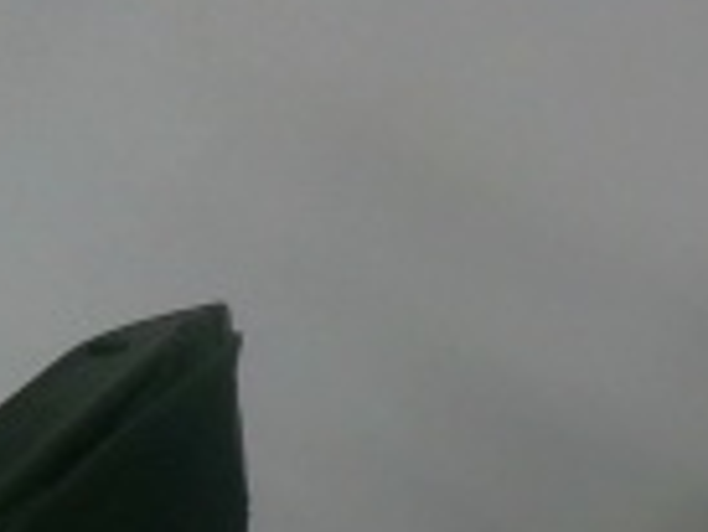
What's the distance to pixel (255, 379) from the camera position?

about 0.218 metres

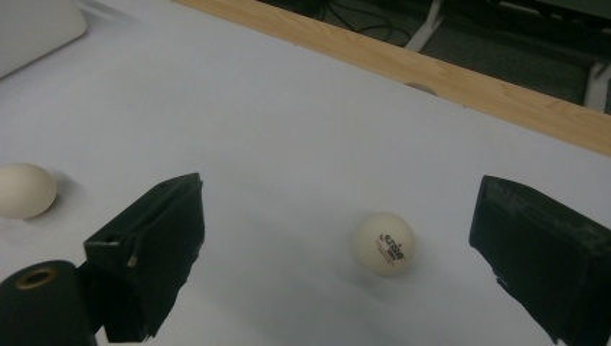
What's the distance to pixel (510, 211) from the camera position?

about 0.074 metres

